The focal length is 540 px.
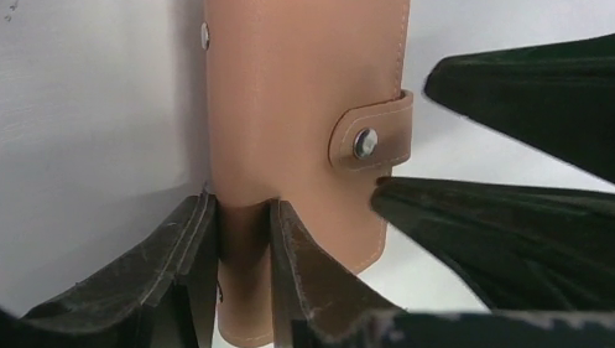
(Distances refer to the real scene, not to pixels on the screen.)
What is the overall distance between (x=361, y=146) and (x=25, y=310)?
102 mm

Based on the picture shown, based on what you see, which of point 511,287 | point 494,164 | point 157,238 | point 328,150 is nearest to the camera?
point 157,238

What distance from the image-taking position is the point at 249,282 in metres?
0.153

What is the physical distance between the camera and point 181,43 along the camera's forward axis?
0.139 metres

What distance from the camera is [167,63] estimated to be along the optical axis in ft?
0.452

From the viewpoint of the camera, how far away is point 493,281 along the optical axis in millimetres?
132

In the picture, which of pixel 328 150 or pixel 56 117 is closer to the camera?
pixel 56 117

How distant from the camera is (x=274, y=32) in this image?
130 millimetres

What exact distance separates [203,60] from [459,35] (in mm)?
116

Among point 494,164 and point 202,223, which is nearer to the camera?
point 202,223

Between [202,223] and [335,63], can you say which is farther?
[335,63]

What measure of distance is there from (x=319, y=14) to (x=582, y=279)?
8.4cm

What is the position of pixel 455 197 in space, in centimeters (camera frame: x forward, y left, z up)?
(12.4, -3.3, -0.5)

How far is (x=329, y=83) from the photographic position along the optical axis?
14.7 centimetres

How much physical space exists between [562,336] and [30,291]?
13.1 cm

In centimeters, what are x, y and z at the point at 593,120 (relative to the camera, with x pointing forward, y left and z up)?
(14.1, -7.2, 1.4)

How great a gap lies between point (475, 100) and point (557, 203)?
47 millimetres

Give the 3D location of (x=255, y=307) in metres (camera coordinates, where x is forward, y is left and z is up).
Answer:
(0.157, 0.016, -0.039)

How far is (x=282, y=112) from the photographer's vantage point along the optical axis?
0.139 metres

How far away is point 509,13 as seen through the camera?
0.766 feet

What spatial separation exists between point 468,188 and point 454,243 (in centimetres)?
1.5

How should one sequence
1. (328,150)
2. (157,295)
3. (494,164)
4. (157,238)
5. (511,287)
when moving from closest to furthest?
(157,295) < (157,238) < (511,287) < (328,150) < (494,164)

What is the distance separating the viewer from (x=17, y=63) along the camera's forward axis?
11.4cm
